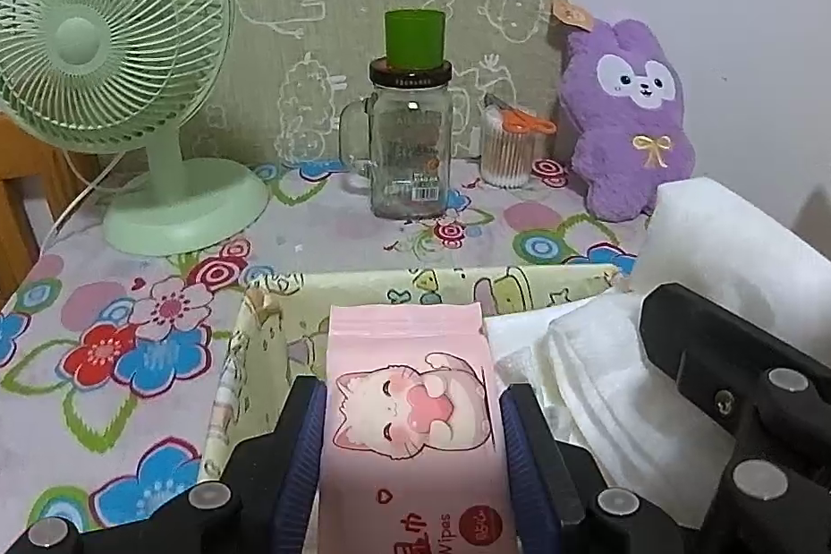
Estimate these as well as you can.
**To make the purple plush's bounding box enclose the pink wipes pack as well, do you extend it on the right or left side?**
left

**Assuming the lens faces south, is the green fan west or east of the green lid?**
east

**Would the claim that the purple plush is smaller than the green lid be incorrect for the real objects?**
yes

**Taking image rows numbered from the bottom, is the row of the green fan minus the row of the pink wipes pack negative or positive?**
positive

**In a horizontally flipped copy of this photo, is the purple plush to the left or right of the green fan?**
left

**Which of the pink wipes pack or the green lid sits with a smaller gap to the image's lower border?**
the pink wipes pack

